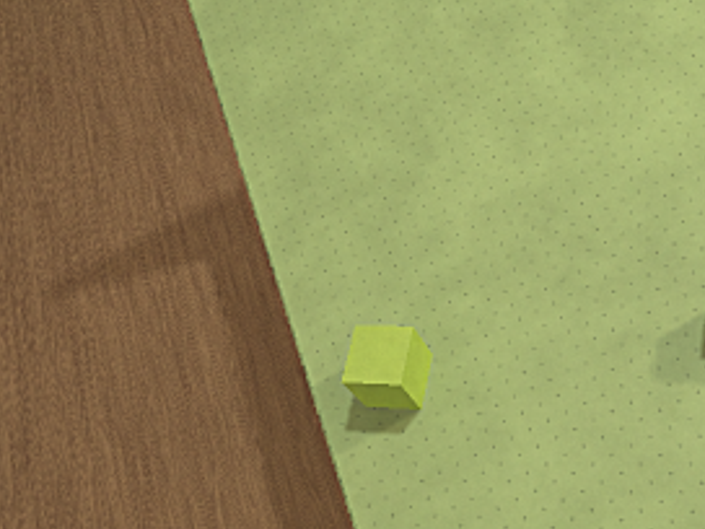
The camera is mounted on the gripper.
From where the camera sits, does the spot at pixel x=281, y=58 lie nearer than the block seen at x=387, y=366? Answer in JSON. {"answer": false}
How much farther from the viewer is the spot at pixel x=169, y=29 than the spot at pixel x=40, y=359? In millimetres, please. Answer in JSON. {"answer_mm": 398}
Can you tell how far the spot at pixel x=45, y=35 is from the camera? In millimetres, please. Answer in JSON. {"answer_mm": 2016}
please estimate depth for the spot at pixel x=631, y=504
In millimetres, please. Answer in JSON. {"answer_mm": 285}
